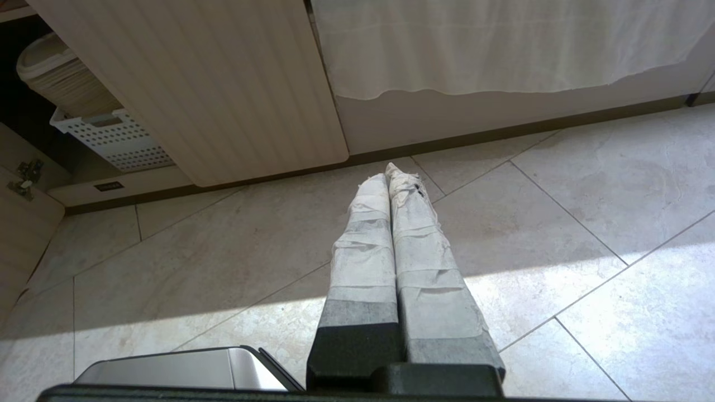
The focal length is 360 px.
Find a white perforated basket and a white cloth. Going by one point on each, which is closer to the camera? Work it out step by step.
White perforated basket: pixel (110, 133), depth ~ 84.3 cm
White cloth: pixel (450, 46), depth ~ 64.6 cm
Comparison: 64.6 < 84.3
Closer: white cloth
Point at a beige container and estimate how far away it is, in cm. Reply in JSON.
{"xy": [56, 74], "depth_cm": 73.4}
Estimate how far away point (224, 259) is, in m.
0.840
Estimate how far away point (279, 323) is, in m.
0.721
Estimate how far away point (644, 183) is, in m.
0.749
